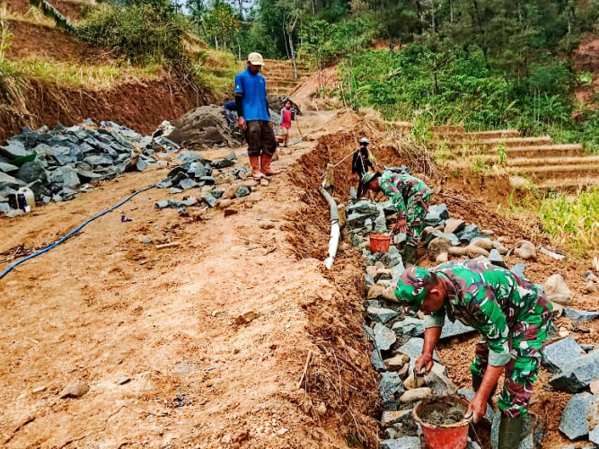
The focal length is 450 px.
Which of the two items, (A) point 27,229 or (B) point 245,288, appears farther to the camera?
(A) point 27,229

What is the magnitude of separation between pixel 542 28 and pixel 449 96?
547 inches

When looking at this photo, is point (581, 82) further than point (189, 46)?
Yes

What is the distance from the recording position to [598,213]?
649 centimetres

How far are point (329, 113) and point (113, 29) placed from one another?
722 centimetres

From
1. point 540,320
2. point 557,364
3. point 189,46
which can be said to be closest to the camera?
point 540,320

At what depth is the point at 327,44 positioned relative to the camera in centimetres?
2206

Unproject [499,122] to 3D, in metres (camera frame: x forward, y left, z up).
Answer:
(15.80, -7.01, 3.57)

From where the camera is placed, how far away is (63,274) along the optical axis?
407 centimetres

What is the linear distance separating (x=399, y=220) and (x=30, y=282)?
3834 mm

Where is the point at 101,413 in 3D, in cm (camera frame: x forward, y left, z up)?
(219, 97, -92)

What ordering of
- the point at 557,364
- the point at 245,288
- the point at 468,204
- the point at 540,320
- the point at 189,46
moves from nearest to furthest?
the point at 540,320
the point at 557,364
the point at 245,288
the point at 468,204
the point at 189,46

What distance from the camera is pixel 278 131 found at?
12777mm

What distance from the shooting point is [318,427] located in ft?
7.05

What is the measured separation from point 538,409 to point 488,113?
45.0 ft

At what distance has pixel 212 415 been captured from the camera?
2.12 meters

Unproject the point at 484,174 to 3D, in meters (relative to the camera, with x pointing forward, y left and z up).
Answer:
(10.56, -4.33, 1.17)

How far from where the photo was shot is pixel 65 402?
7.69ft

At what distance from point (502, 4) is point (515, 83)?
5.76m

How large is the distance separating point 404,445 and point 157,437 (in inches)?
51.1

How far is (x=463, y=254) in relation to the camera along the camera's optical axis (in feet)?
17.2

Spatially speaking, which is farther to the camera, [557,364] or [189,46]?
[189,46]

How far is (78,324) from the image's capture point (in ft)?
10.6
